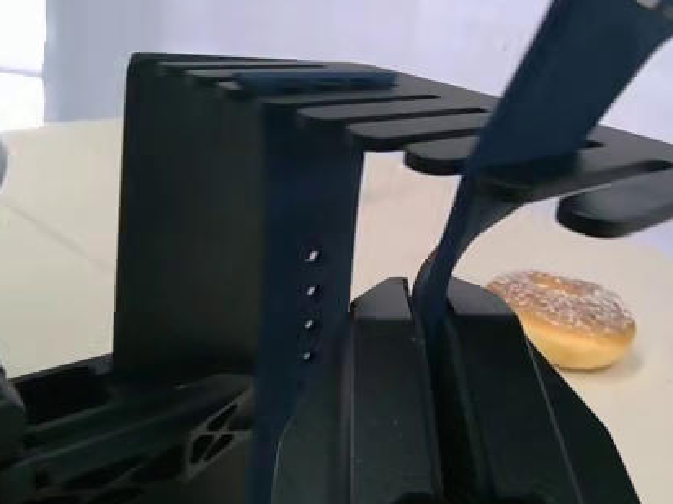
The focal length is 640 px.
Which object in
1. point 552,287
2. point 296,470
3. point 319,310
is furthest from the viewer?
point 552,287

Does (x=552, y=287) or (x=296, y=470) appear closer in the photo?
(x=296, y=470)

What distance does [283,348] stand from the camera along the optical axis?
122mm

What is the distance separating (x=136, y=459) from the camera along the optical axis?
13.8 cm

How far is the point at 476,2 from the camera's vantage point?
0.792 meters

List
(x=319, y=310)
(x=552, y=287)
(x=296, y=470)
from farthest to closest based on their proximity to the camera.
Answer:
(x=552, y=287)
(x=319, y=310)
(x=296, y=470)

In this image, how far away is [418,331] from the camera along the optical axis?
0.076 m

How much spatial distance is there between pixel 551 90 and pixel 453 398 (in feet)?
0.118

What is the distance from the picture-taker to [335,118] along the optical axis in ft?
0.319

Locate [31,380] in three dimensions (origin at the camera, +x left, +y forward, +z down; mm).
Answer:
(65, 139, 28)

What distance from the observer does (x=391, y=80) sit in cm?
13.1

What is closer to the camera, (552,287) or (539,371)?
(539,371)

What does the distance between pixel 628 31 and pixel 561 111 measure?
1.2 cm

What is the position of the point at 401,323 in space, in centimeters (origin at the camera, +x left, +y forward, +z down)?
(-0.7, 7.6, 0.8)

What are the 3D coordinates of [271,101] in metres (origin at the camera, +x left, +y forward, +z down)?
(0.011, 0.108, -0.025)

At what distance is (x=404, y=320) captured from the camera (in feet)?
0.251

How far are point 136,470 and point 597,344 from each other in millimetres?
302

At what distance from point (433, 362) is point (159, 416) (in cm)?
8.3

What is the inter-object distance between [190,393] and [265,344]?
38 mm

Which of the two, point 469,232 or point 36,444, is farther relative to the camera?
point 36,444

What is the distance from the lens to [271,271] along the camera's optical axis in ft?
0.380

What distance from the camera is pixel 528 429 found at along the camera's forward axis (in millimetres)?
64
